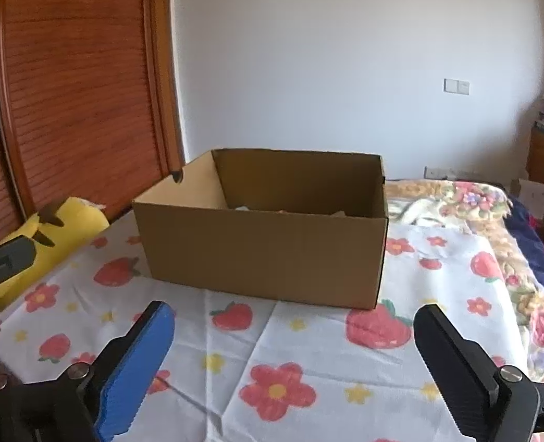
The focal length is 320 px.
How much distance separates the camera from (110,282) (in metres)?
0.425

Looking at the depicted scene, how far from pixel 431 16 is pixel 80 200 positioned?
2.024 metres

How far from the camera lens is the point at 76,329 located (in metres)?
0.335

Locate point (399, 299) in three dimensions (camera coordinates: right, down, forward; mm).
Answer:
(154, 97, 363)

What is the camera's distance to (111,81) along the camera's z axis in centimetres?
96.2

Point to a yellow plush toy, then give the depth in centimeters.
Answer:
(52,230), 67.1 centimeters

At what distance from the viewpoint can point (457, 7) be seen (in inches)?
54.78

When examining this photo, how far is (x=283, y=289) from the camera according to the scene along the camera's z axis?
14.54 inches

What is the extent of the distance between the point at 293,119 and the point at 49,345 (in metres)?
2.021

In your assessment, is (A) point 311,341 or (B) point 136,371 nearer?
(B) point 136,371

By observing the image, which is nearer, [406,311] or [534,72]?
[406,311]

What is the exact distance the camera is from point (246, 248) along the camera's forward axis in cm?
35.3

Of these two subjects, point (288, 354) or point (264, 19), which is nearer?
point (288, 354)

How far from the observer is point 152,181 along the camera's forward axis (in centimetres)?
128.0

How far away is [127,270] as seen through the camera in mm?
454

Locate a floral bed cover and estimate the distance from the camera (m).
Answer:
(485,204), 1.075 m

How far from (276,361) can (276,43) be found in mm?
2047

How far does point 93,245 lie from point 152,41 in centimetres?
98.6

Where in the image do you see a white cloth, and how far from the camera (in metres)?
(303,370), 0.287 metres

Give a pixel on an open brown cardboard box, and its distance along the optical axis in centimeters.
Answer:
(266, 235), 33.7 centimeters

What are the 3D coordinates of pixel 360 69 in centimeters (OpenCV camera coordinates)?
(54.5, -95.2, 179.6)
